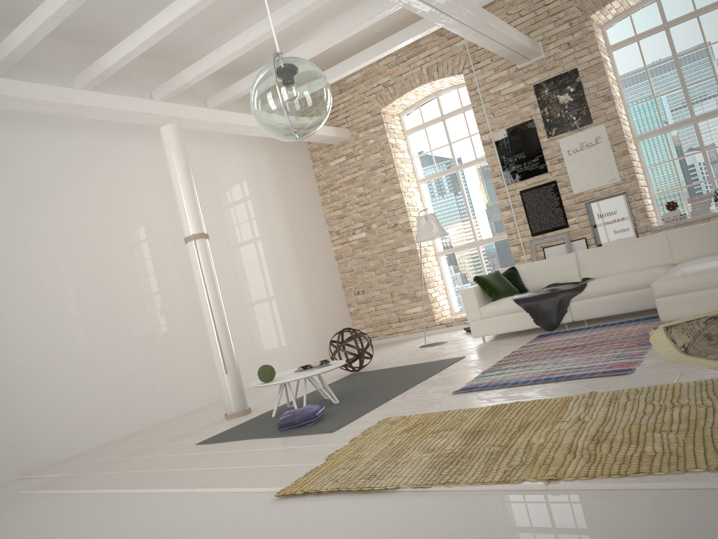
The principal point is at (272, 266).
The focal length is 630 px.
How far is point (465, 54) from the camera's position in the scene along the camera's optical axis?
30.5 feet

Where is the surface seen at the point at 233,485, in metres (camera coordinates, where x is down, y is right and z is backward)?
(1.30, -0.23, -3.71)

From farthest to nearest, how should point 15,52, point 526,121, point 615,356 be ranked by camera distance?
point 526,121 > point 15,52 > point 615,356

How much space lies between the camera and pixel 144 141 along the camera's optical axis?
8.24 meters

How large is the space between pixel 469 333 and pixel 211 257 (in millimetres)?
4221

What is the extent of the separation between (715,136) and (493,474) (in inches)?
298

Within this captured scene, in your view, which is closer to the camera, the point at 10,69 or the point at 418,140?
the point at 10,69

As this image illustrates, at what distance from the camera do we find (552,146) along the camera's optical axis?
8670mm

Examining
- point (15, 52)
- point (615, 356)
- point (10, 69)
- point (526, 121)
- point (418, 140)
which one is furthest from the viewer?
point (418, 140)

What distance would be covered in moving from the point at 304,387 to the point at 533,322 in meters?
3.01

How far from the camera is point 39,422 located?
247 inches

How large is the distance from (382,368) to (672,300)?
10.1 feet

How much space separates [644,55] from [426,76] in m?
2.92

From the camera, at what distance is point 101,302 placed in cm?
716

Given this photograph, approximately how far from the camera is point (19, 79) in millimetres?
7023

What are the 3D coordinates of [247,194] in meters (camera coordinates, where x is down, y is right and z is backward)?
(-1.11, -0.39, -9.61)

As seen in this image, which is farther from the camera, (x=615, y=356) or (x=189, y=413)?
(x=189, y=413)

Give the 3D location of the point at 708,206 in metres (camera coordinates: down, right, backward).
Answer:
(-0.78, 5.71, -8.20)

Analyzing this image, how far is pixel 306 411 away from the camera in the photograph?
4.94 metres

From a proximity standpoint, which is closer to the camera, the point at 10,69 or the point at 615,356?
the point at 615,356

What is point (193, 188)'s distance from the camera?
6.53 metres

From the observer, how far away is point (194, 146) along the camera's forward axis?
8.96 m

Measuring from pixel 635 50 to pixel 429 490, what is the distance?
8.13 m
